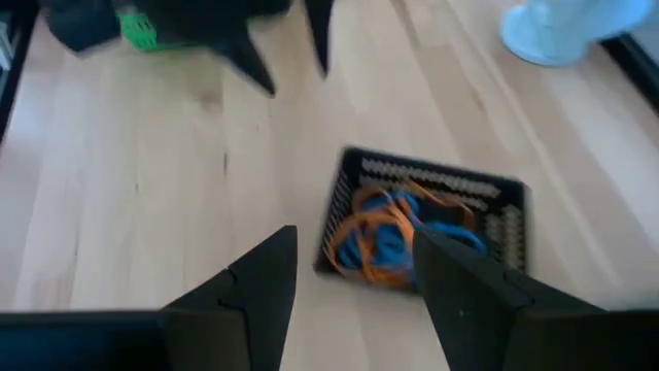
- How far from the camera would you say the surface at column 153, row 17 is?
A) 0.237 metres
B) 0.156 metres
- B)
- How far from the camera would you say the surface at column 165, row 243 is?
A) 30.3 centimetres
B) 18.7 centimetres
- A)
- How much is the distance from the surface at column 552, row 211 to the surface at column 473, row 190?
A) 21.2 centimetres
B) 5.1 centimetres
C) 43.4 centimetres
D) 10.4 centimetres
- D)
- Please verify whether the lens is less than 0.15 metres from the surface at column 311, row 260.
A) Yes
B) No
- B)
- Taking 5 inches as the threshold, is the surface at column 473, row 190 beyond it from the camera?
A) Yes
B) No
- A)
